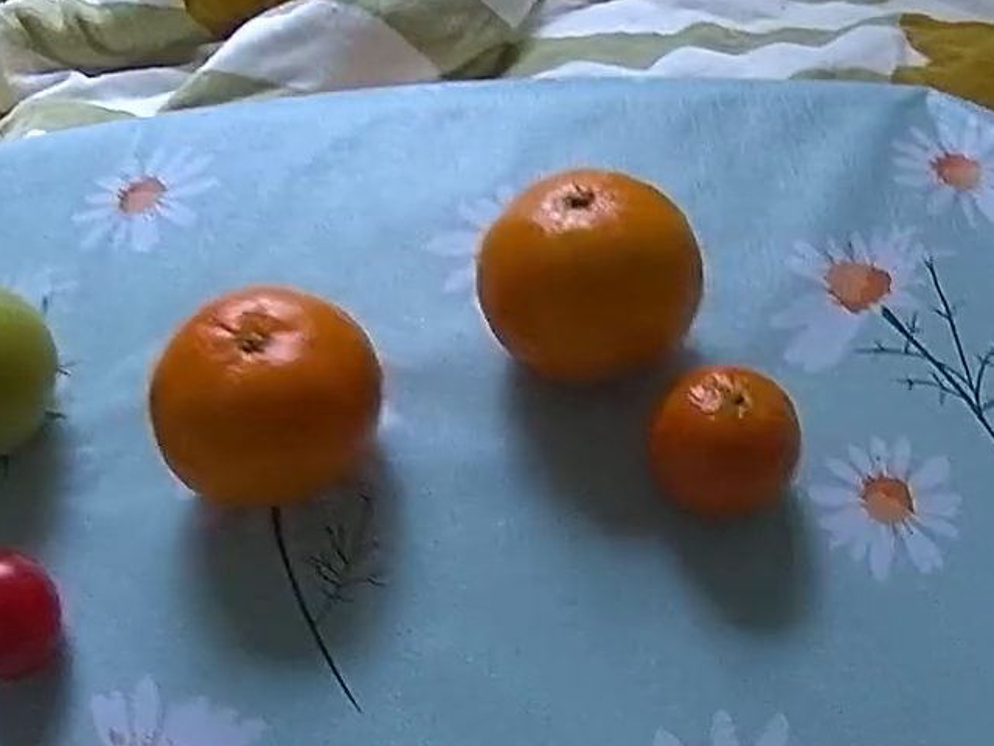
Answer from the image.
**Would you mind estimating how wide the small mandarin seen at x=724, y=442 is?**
about 3.7 centimetres

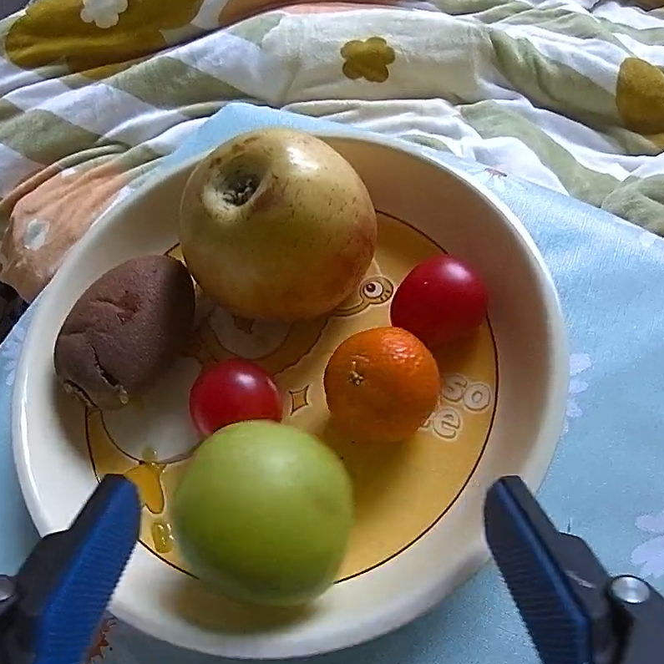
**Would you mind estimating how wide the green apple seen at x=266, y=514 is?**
about 4.6 centimetres

